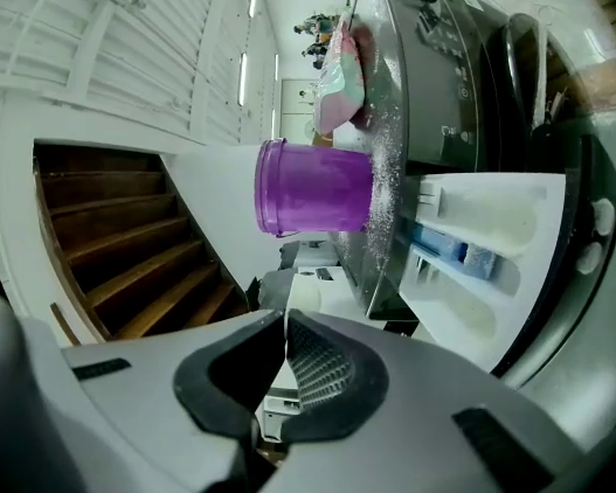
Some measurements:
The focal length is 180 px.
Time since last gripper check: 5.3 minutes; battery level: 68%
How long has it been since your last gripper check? It has been 5.3 minutes since my last gripper check.
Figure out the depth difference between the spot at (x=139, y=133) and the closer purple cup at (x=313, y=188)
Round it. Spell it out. sixty-six centimetres
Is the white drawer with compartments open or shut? Open
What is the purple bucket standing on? A grey, powder-dusted surface
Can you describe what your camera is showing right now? My gripper is in front of a grey surface scattered with white powder, with a purple bucket, a pink and white bag and a pulled-out white drawer with compartments, and the view is turned sideways.
